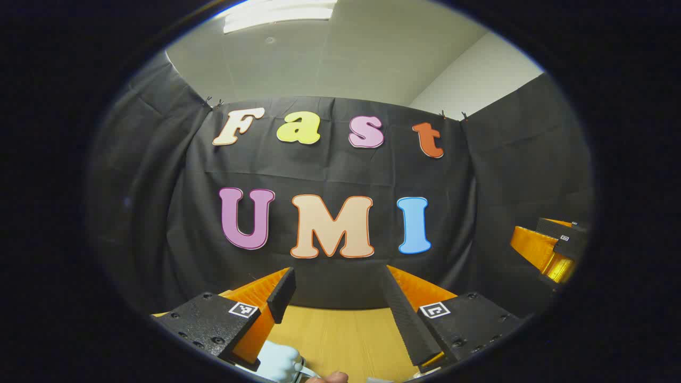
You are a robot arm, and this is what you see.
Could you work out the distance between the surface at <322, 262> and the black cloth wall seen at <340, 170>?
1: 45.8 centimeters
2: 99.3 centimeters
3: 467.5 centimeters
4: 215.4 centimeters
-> 1
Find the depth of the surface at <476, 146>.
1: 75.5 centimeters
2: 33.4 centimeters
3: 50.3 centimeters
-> 1
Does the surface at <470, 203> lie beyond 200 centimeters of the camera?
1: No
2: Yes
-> 1
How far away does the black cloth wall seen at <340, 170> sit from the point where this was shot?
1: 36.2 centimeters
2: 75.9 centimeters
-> 2
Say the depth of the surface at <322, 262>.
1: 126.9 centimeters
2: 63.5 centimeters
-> 2
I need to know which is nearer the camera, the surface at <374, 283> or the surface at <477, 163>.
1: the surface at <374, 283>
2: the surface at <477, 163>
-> 1
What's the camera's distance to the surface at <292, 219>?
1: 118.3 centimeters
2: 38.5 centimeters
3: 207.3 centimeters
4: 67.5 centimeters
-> 4
